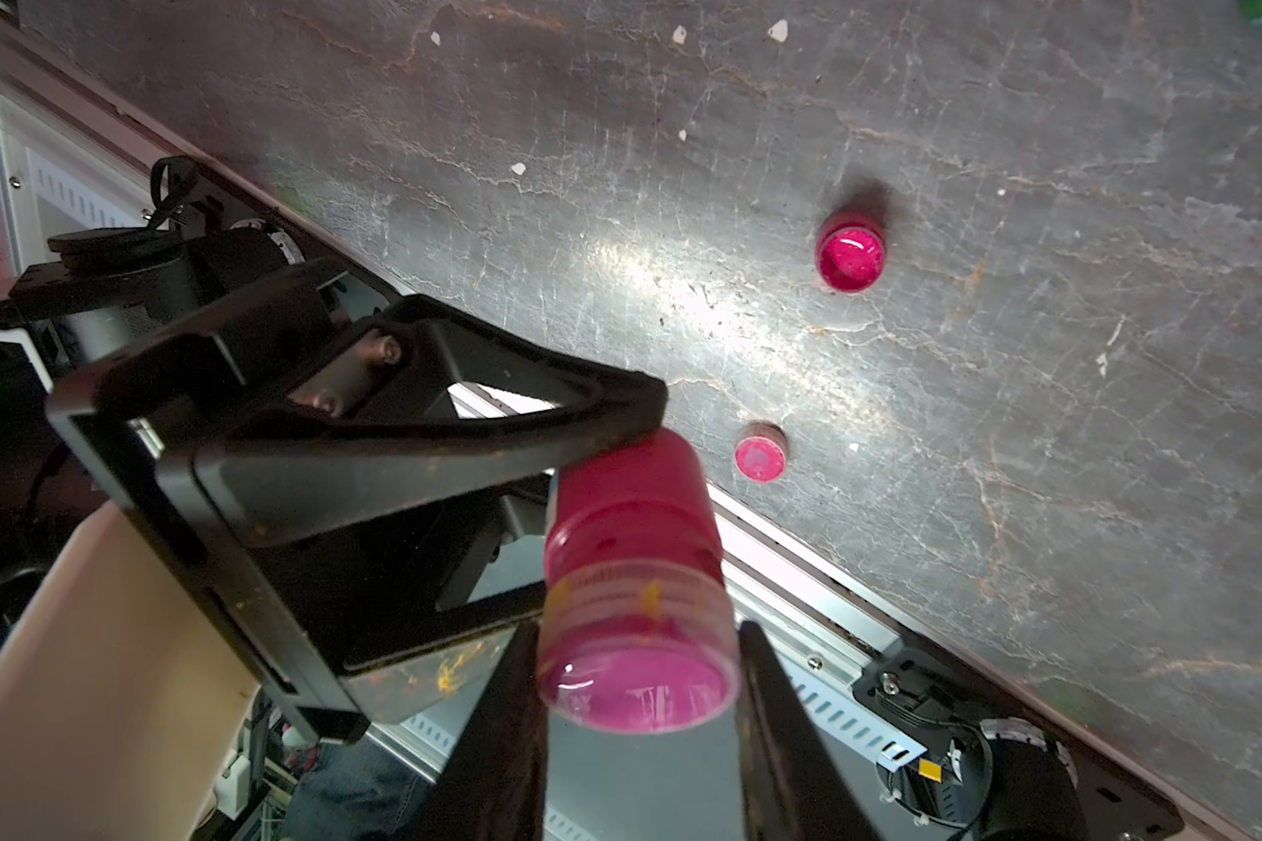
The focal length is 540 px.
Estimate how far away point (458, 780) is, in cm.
6.4
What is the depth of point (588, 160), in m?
0.306
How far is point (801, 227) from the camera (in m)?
0.285
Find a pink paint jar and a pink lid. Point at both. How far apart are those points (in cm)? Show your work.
Pink paint jar: pixel (638, 660), depth ~ 7.9 cm
Pink lid: pixel (850, 249), depth ~ 25.4 cm
Difference across the image ~ 13.3 cm
Depth difference = 25.4 - 7.9 = 17.5 cm
Total distance = sqrt(difference across the image**2 + depth difference**2) = sqrt(13.3**2 + 17.5**2) = 22.0 cm
